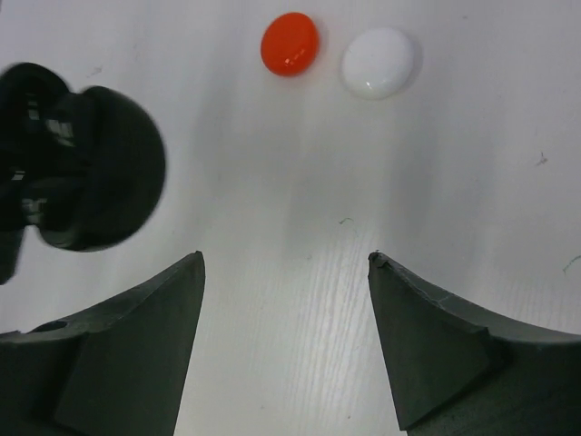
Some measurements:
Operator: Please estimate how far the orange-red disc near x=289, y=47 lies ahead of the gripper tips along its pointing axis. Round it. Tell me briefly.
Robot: Roughly 8 in.
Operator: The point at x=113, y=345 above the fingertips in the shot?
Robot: No.
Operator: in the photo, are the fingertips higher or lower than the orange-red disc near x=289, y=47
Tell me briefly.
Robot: The fingertips are lower in the photo.
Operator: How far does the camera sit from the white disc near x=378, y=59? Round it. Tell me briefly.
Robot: The camera is 9 in from the white disc near x=378, y=59.
